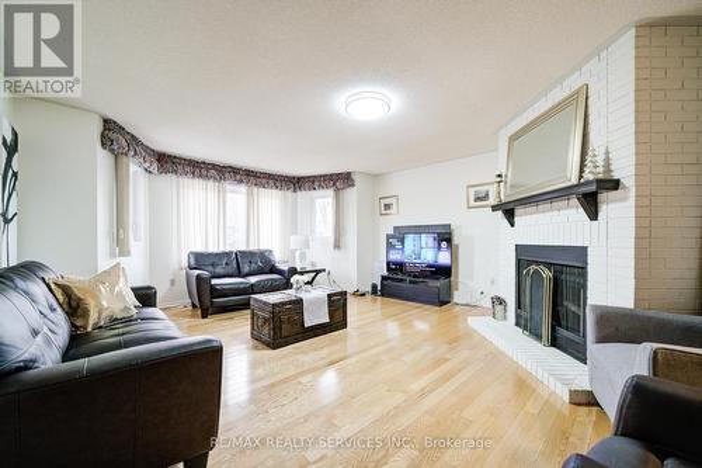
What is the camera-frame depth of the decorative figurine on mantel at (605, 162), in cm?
192.2
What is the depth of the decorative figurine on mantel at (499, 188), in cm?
319.5
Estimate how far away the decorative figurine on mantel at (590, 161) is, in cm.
193.2
